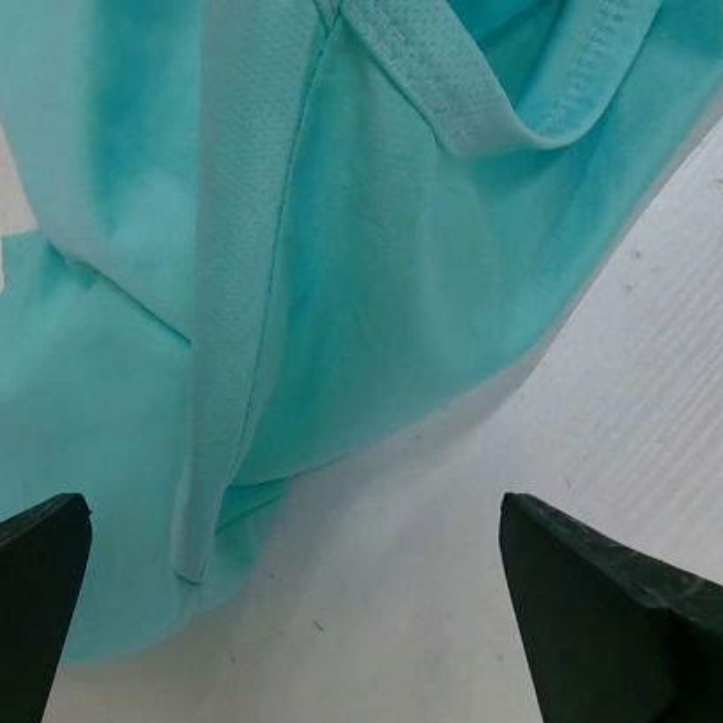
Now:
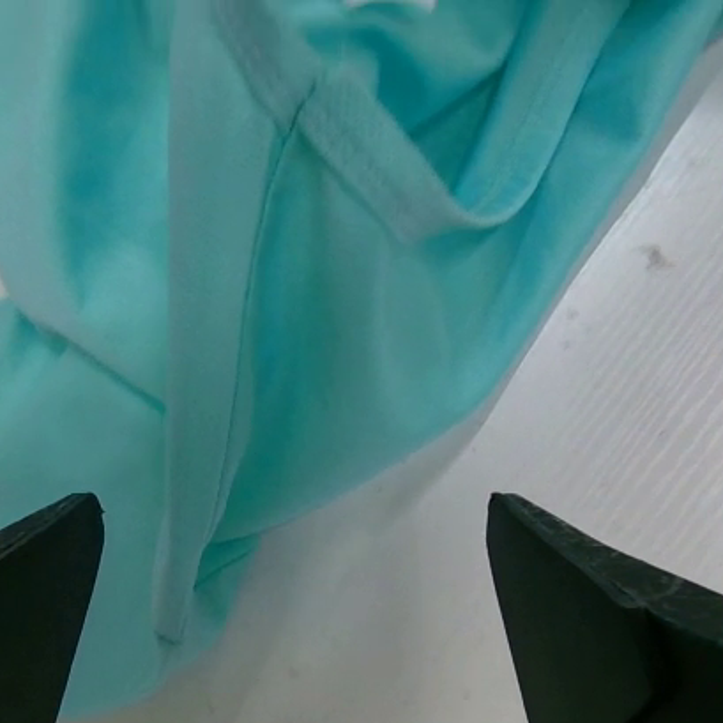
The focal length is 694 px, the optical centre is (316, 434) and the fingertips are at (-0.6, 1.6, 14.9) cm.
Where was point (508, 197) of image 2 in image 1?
[574, 118]
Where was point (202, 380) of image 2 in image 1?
[228, 314]
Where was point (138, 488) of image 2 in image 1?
[162, 428]
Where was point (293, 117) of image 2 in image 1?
[338, 3]
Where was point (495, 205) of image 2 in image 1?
[560, 127]
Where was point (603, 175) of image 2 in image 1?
[680, 100]
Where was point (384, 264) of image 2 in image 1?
[433, 181]
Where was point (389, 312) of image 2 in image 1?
[437, 234]
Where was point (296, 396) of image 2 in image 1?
[331, 330]
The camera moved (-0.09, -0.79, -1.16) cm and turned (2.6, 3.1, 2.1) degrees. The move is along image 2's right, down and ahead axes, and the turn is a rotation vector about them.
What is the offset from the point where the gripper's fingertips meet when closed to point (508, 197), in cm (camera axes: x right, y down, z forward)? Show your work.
Match in image 1: (574, 118)
Lens distortion: small
Corrected for the turn = (574, 118) rotated by (-2.6, -3.1, -2.1) degrees = (517, 152)
Parallax in y = 152 − 197 = -45 px
Pixels from centre = 152 − 434 = -282 px
Depth = (focal length × move down − pixels from centre × move ahead) ÷ parallax = (694 × (-0.79) − (-282) × (-1.16)) ÷ (-45) = (-548.26 − 327.12) ÷ (-45) = -875.38 ÷ (-45) = 19.5 cm
Right of the camera = (x − centre x) × depth ÷ focal length = (508 − 316) × 19.5 ÷ 694 = 5.4 cm
Down from the camera = (y − centre y) × depth ÷ focal length = (197 − 434) × 19.5 ÷ 694 = -6.7 cm
From the fingertips = (right, down, depth) − fingertips = (5.4, -6.7, 19.5) − (-0.6, 1.6, 14.9) = (6.0, -8.3, 4.6) cm
Would closing now pinch that exact spot? no
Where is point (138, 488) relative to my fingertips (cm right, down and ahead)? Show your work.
Match in image 1: (162, 428)
Lens distortion: small
Corrected for the turn = (162, 428) rotated by (-2.6, -3.1, -2.1) degrees = (122, 466)
Parallax in y = 466 − 488 = -22 px
Pixels from centre = 466 − 434 = 32 px
Depth = (focal length × move down − pixels from centre × move ahead) ÷ parallax = (694 × (-0.79) − 32 × (-1.16)) ÷ (-22) = (-548.26 − (-37.12)) ÷ (-22) = -511.14 ÷ (-22) = 23.2 cm
Right of the camera = (x − centre x) × depth ÷ focal length = (138 − 316) × 23.2 ÷ 694 = -6.0 cm
Down from the camera = (y − centre y) × depth ÷ focal length = (488 − 434) × 23.2 ÷ 694 = 1.8 cm
From the fingertips = (right, down, depth) − fingertips = (-6.0, 1.8, 23.2) − (-0.6, 1.6, 14.9) = (-5.4, 0.2, 8.3) cm
Would closing now pinch that exact spot? no
